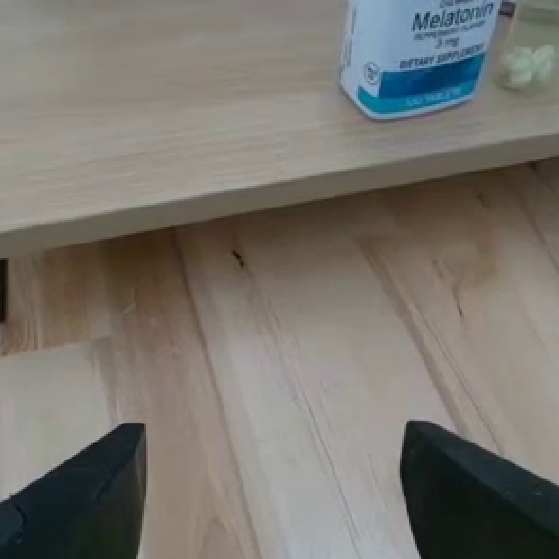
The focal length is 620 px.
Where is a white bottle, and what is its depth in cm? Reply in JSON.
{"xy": [415, 40], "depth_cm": 21.7}
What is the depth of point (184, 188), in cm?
22.8
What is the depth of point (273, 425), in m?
0.220
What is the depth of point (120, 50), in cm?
29.1
